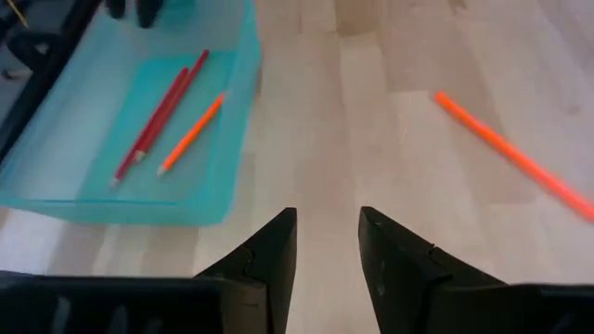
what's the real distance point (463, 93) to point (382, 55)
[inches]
The distance is about 3.8 in.

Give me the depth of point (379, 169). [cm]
Around 27.0 cm.

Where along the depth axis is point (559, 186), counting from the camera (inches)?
9.3 in or so.

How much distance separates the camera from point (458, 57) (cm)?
It's roughly 32.3 cm from the lens.

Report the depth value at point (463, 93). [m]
Roughly 0.298 m.

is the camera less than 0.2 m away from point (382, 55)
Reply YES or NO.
NO

